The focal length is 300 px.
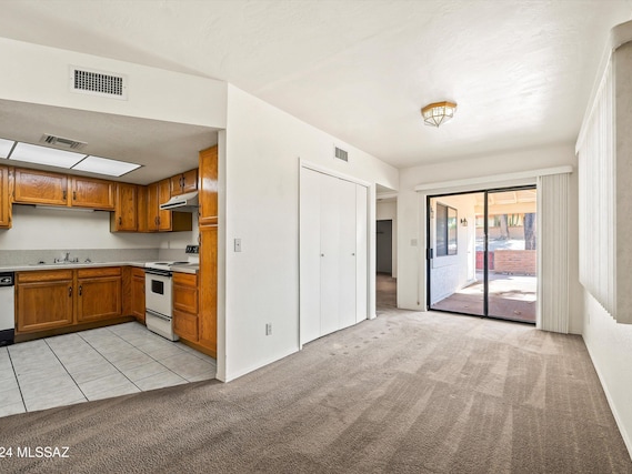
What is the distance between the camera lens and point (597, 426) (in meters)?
1.93

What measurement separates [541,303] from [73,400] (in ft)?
17.7

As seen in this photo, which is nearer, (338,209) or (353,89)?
(353,89)

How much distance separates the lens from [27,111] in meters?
2.32

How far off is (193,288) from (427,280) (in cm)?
385

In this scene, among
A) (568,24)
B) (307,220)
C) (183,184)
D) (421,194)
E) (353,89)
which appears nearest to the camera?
(568,24)

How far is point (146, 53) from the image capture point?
227 cm

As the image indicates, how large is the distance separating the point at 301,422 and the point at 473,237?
7.16m

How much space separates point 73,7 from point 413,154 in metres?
4.12

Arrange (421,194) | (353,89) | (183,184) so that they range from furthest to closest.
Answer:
(421,194) > (183,184) > (353,89)

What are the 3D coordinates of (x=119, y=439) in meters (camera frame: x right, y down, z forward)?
(-1.23, 1.27, 1.93)

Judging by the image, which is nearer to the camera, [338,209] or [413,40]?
[413,40]

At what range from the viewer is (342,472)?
160 centimetres

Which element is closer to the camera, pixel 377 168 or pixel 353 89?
pixel 353 89

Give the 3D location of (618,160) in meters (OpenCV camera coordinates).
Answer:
(1.64, -0.42, 1.55)

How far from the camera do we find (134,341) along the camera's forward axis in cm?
379

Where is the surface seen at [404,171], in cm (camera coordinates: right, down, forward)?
(167, -123, 552)

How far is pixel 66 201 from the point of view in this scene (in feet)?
14.3

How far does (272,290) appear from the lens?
3101mm

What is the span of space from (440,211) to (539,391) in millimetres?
3875

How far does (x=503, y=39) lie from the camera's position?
2.00 m

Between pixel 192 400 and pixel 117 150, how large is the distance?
2.67 meters

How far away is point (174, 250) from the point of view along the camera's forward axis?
17.3 ft
